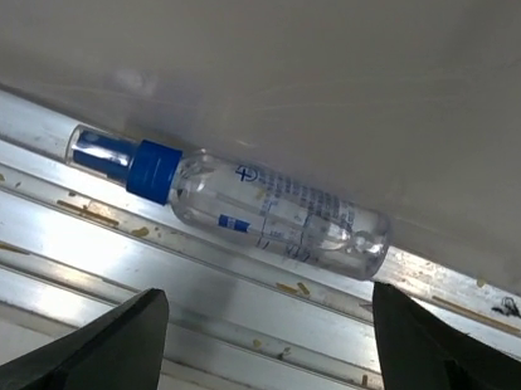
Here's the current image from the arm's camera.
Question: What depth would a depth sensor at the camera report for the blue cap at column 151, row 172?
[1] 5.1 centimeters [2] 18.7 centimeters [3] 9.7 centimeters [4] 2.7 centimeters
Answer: 2

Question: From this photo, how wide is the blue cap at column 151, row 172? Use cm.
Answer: 1.7 centimeters

